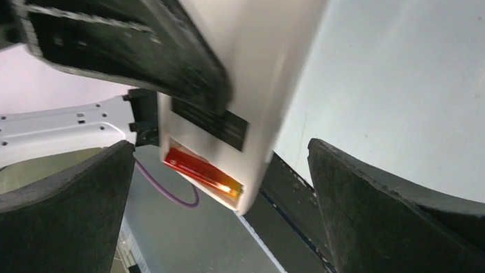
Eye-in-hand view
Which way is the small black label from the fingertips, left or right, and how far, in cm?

Right by 0.2 cm

